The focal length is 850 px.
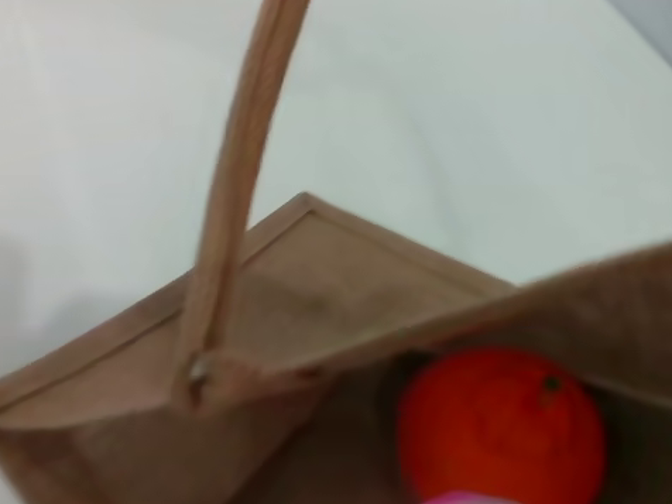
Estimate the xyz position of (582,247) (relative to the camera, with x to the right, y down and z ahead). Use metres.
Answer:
(0.135, -0.002, 0.473)

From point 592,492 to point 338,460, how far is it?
0.341 ft

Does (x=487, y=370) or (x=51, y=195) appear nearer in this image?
(x=487, y=370)

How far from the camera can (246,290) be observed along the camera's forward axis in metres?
0.426

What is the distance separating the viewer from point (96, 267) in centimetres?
46.4

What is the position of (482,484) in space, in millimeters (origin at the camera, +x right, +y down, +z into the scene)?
(53, 84, 310)

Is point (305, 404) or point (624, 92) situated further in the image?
point (624, 92)

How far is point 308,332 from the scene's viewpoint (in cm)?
40.1

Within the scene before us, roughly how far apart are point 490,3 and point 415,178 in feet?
0.620

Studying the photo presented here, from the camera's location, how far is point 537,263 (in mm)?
465

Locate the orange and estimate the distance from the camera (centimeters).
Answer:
[500, 432], 31.5 centimeters

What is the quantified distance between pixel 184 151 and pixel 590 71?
10.77 inches

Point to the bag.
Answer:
(148, 396)

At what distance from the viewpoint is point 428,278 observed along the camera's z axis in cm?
43.2

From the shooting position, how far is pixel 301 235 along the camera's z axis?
45.7 cm

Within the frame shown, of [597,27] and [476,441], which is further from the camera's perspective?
[597,27]

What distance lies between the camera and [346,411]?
0.381 metres

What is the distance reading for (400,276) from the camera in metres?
0.432

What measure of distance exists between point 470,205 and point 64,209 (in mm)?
235
